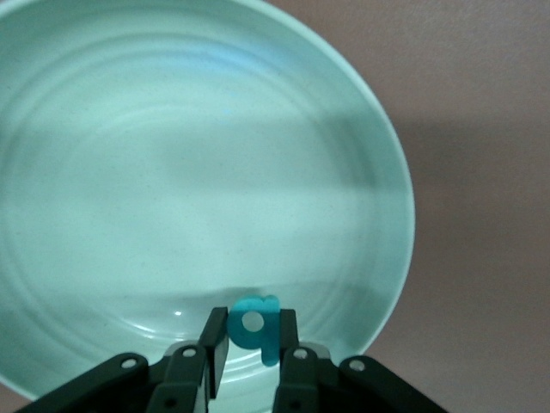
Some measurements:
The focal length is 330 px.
Prompt: Checking: how far is the spot at column 95, row 252 from my camera right now? Roughly is fine. Reply in plain English.
Response: The spot at column 95, row 252 is at a depth of 154 mm.

Prompt: If I drew a straight line from the green plate at column 362, row 138 to the spot at column 109, row 221, how long would it be? Roughly is fine. Reply in plain English.
Response: The green plate at column 362, row 138 and the spot at column 109, row 221 are 116 mm apart.

Prompt: In terms of distance from the camera, does the green plate at column 362, row 138 exceed the spot at column 513, row 327? Write 1 for yes and 0 for no.
Response: 0

Prompt: Between the spot at column 504, row 119 and the spot at column 513, row 327, how far is it? Roughly is fine. Reply in plain English.
Response: The straight-line distance between the spot at column 513, row 327 and the spot at column 504, row 119 is 127 mm.

Prompt: Length of the straight line joining the spot at column 202, row 270 and the spot at column 27, row 86? Roughly is fine. Reply in plain English.
Response: Straight-line distance, the spot at column 202, row 270 to the spot at column 27, row 86: 102 mm.

